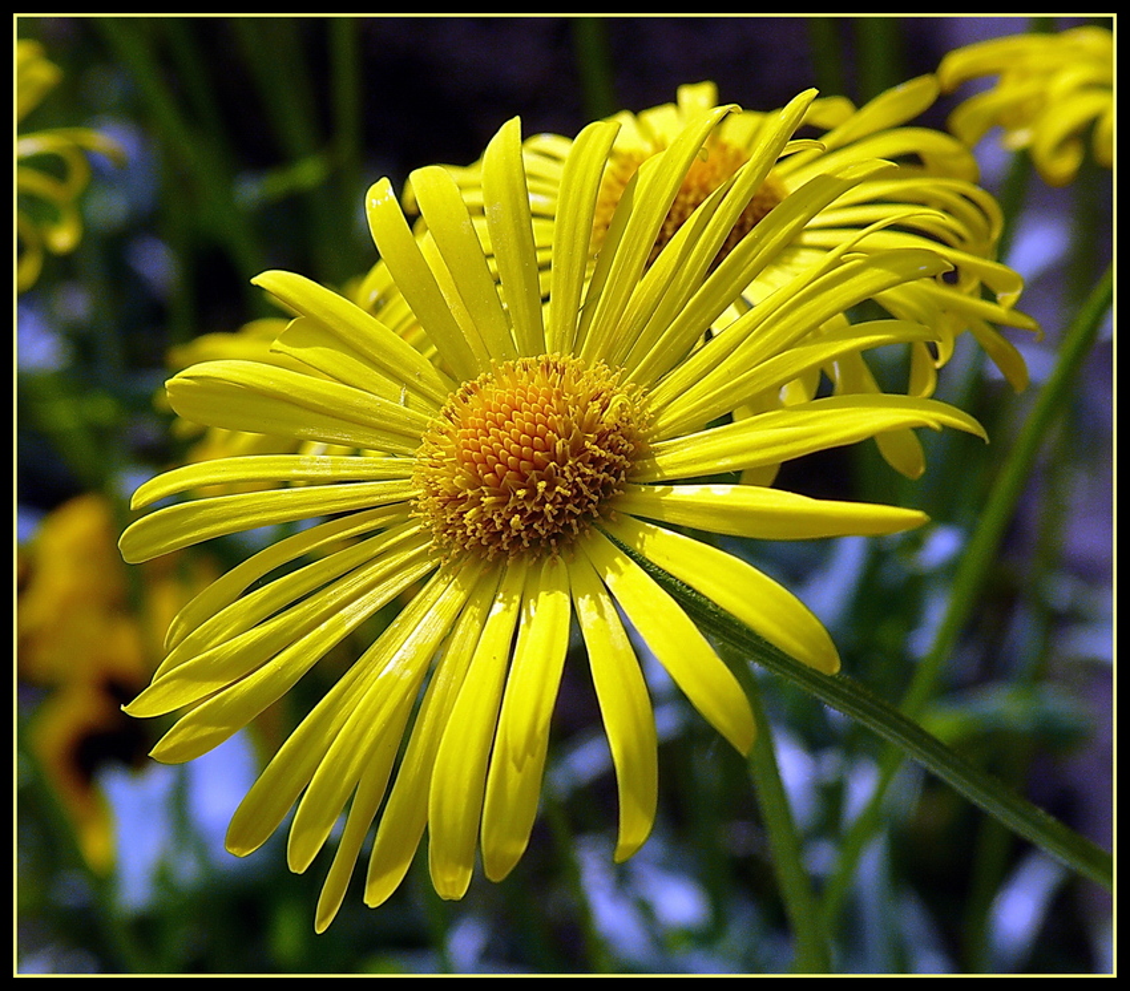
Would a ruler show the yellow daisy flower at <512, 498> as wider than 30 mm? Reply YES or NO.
YES
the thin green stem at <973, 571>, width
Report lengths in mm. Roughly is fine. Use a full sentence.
The width across the thin green stem at <973, 571> works out to 2 mm.
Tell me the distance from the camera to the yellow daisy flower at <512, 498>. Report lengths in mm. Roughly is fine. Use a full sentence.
The depth of the yellow daisy flower at <512, 498> is 112 mm.
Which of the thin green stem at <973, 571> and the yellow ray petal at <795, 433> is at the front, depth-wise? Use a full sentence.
For the thin green stem at <973, 571> versus the yellow ray petal at <795, 433>, closer to the camera is the yellow ray petal.
